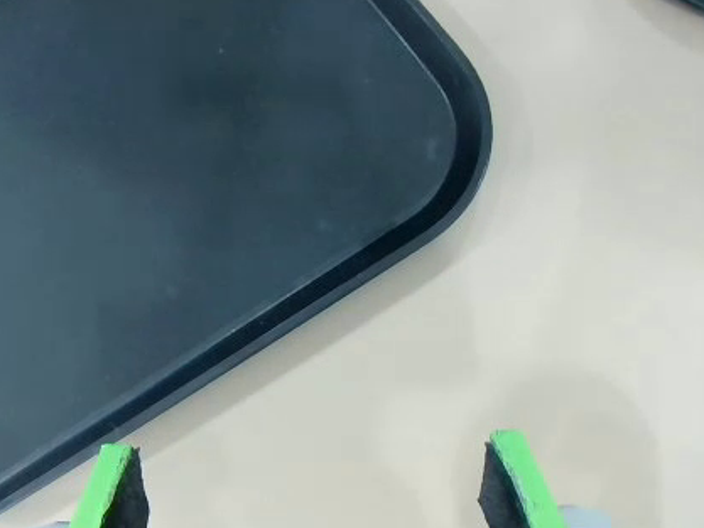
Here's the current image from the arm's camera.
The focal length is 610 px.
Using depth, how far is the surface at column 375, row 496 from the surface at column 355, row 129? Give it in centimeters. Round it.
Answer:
16 cm
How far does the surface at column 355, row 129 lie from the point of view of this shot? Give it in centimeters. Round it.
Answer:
26 cm
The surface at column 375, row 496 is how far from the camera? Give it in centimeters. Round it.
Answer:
24 cm
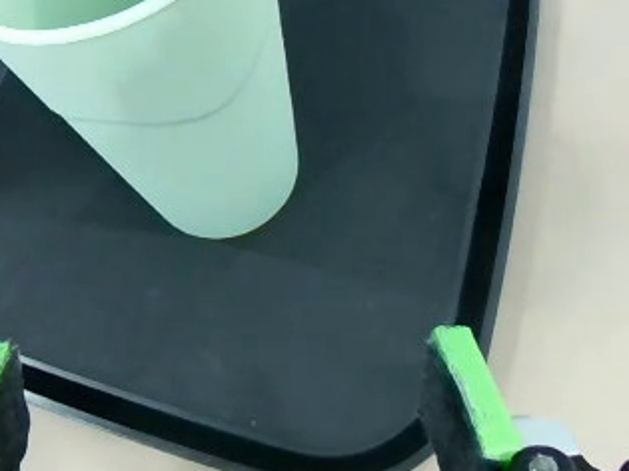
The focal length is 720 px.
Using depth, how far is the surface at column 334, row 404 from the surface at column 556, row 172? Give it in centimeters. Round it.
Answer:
13 cm
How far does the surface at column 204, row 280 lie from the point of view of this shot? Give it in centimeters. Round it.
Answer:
29 cm
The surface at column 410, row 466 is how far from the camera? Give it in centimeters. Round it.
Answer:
25 cm
